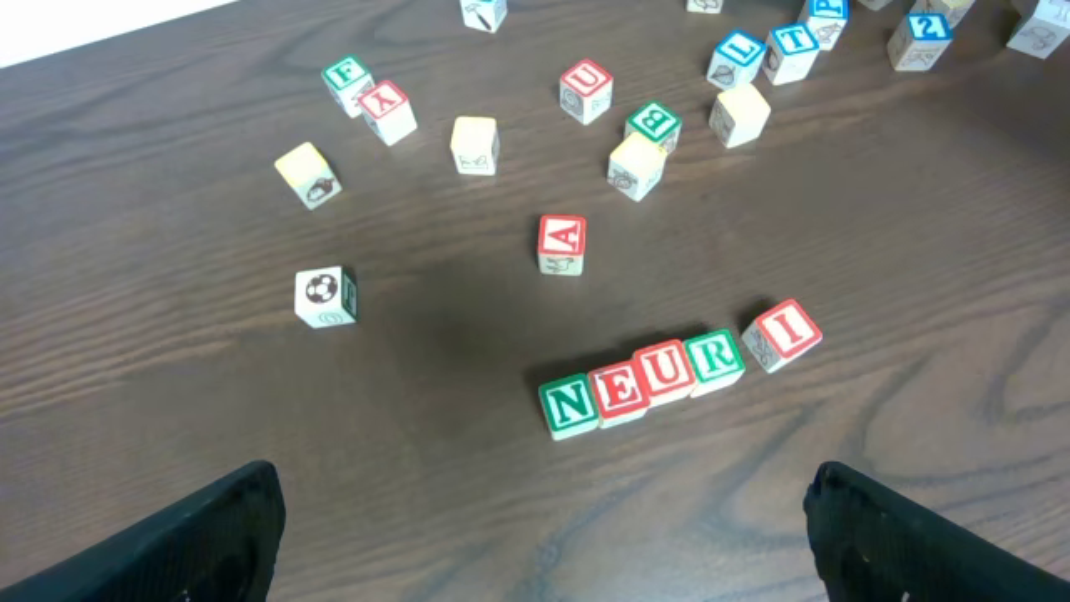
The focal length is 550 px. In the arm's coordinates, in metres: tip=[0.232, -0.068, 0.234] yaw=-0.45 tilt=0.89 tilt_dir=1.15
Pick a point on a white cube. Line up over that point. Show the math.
White cube: pixel (738, 57)
Spot straight below the gripper: (550, 533)
Gap right in the picture ~ 0.144 m
Gap up in the picture ~ 0.334 m
Picture right, in the arm's axes = (cos(yaw), sin(yaw)) = (cos(-0.45), sin(-0.45)) = (0.900, -0.435)
Picture up, in the arm's axes = (-sin(yaw), cos(yaw)) = (0.435, 0.900)
Move = gap right * picture right + gap up * picture up = 0.144 * (0.900, -0.435) + 0.334 * (0.435, 0.900) = (0.275, 0.238) m
Target = tip + move = (0.232, -0.068) + (0.275, 0.238) = (0.507, 0.170) m
Distance to move = sqrt(0.275**2 + 0.238**2) = 0.364 m
Lined up before the move (within 0.02 m)? 0.364 >= 0.02, so no
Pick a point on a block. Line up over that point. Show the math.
Block: pixel (781, 335)
Spot straight below the gripper: (550, 533)
Gap right in the picture ~ 0.138 m
Gap up in the picture ~ 0.109 m
Picture right, in the arm's axes = (cos(yaw), sin(yaw)) = (cos(-0.45), sin(-0.45)) = (0.900, -0.435)
Picture up, in the arm's axes = (-sin(yaw), cos(yaw)) = (0.435, 0.900)
Move = gap right * picture right + gap up * picture up = 0.138 * (0.900, -0.435) + 0.109 * (0.435, 0.900) = (0.172, 0.038) m
Target = tip + move = (0.232, -0.068) + (0.172, 0.038) = (0.404, -0.030) m
Distance to move = sqrt(0.172**2 + 0.038**2) = 0.176 m
Lined up before the move (within 0.02 m)? 0.176 >= 0.02, so no
